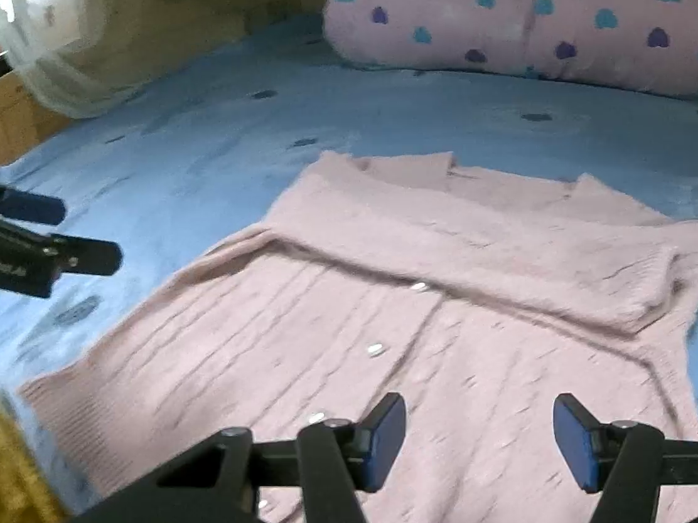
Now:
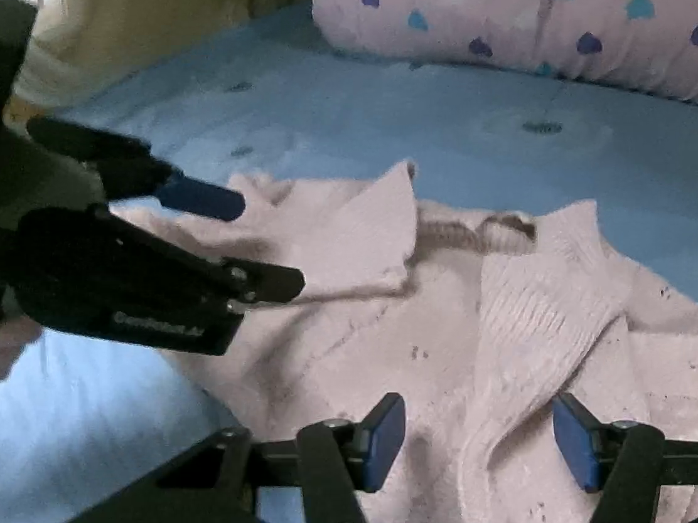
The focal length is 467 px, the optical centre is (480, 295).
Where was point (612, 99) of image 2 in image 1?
[586, 94]
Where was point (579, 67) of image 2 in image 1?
[557, 69]
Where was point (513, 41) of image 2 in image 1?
[503, 50]
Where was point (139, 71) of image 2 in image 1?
[152, 85]
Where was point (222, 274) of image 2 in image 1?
moved
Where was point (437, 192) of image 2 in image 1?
[474, 162]
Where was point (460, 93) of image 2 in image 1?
[465, 94]
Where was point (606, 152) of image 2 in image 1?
[587, 133]
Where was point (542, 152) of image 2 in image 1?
[541, 134]
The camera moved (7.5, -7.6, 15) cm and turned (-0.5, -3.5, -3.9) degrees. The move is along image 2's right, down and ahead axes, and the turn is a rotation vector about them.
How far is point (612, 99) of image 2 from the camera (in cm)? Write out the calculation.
In image 1: (586, 94)
Lens distortion: too large to triangulate
Estimated depth ≈ 65.3 cm
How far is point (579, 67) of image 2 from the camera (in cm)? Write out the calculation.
In image 1: (557, 69)
Lens distortion: too large to triangulate
Estimated depth ≈ 67.4 cm
